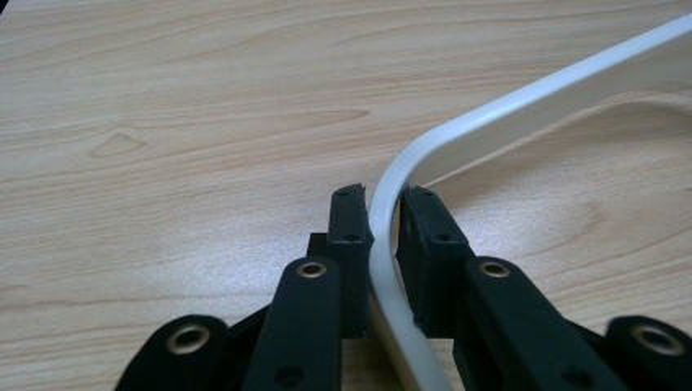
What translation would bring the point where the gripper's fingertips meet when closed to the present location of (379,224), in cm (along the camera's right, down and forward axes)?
(-0.1, 0.0, -1.8)

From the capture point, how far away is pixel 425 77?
161 mm

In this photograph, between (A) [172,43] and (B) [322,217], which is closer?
(B) [322,217]

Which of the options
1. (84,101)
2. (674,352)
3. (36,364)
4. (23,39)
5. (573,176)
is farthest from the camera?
(23,39)

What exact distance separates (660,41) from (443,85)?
0.073 m

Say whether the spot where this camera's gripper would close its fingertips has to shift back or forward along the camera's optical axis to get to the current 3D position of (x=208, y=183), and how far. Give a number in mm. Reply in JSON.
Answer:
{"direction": "forward", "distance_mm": 20}

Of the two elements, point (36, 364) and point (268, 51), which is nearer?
point (36, 364)

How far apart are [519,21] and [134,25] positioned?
0.199 metres

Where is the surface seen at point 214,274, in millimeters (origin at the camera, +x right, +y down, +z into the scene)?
(-43, 25, 115)

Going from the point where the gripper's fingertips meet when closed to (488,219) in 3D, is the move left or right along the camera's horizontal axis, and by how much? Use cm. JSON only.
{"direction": "right", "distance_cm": 4.1}

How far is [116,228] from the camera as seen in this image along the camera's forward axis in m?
0.124

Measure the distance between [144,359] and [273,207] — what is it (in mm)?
78

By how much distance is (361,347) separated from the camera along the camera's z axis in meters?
0.087

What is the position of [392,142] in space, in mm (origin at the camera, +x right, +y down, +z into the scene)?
(18, -22, 142)

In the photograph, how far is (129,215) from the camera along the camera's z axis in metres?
0.126

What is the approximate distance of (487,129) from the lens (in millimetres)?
109

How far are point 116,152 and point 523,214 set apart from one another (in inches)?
6.19

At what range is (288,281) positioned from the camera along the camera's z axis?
6.7cm

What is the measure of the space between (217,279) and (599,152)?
0.151 metres

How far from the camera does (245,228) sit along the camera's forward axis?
0.405 feet

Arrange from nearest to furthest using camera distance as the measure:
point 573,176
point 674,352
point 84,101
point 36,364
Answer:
1. point 674,352
2. point 36,364
3. point 573,176
4. point 84,101

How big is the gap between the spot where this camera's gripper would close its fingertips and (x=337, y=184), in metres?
0.026

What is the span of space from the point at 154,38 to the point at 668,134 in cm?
23.7

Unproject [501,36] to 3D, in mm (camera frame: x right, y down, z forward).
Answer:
(77, -80, 176)

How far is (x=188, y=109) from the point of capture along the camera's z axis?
0.152 metres

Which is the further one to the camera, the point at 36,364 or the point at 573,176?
the point at 573,176

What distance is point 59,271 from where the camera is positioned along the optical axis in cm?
11.6
